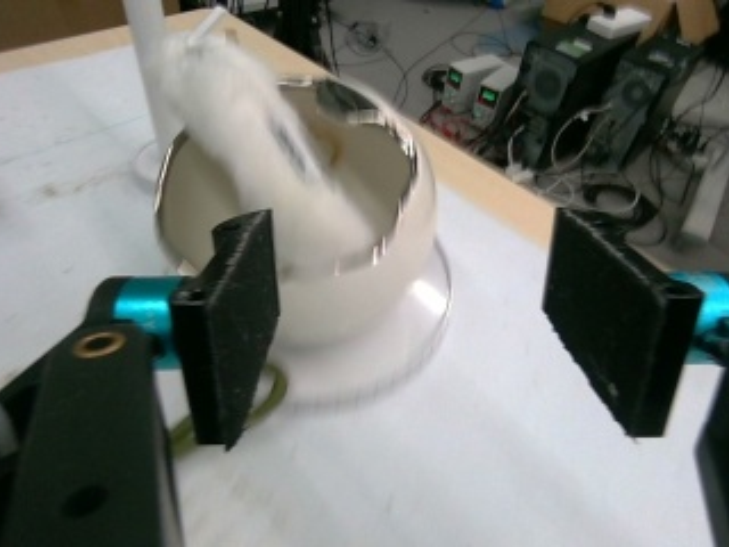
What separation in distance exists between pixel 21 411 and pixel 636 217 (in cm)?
159.0

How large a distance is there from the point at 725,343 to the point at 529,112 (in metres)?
1.543

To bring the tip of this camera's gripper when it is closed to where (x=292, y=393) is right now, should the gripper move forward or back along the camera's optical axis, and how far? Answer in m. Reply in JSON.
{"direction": "forward", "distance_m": 0.126}

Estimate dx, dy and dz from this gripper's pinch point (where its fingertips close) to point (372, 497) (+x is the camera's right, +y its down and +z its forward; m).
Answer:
(-0.007, 0.094, 0.108)

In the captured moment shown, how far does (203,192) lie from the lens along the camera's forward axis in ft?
0.820

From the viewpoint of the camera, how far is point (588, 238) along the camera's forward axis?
0.094 metres

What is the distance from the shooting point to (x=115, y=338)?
0.237 feet

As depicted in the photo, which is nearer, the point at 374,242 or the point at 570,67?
the point at 374,242

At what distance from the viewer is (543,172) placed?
154.6cm

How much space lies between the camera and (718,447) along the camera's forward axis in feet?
0.233

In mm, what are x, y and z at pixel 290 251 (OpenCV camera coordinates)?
(-28, -8, 192)

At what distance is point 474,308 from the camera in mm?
299

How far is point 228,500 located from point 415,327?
0.124 meters

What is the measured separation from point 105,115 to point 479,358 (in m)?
0.356

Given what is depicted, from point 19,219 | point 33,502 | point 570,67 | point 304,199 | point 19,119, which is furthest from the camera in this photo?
point 570,67

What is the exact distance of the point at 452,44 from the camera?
2.222 metres

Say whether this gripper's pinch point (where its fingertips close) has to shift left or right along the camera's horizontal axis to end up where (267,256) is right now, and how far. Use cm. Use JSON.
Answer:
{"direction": "left", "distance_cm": 3.1}

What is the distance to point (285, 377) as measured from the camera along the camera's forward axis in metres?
0.232

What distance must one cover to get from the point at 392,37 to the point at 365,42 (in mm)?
146

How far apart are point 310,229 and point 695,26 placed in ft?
8.267

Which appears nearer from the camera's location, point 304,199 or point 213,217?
point 304,199

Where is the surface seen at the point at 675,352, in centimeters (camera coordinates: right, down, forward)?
(4.7, 1.2, 7.3)

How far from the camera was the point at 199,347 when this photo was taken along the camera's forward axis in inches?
2.98

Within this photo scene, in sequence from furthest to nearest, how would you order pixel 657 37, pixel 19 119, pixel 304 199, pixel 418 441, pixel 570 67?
pixel 657 37, pixel 570 67, pixel 19 119, pixel 418 441, pixel 304 199

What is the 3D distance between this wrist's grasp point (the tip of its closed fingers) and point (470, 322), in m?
0.188

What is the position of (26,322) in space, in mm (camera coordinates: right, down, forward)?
(-182, 26, 268)
